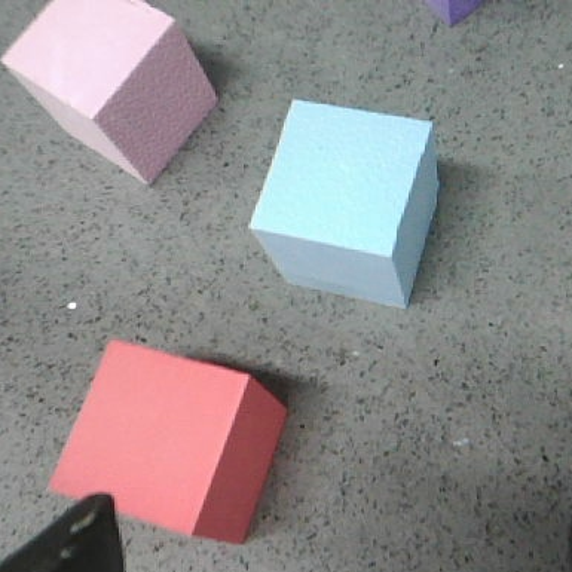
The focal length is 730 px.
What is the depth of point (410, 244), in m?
0.31
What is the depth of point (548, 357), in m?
0.32
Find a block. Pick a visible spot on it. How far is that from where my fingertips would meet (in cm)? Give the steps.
Where the fingertips would meet: pixel (359, 540), depth ≈ 11.7 cm
Block: pixel (174, 434), depth ≈ 27.1 cm
Ahead = object depth - fingertip depth = 27.1 - 11.7 = 15.4 cm
Right of the fingertips ≈ -6.4 cm
Down from the fingertips ≈ 0.3 cm
Straight-line distance = √(ahead² + right² + down²) = √(15.4² + (-6.4)² + 0.3²) = 16.7 cm
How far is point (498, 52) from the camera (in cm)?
36.7
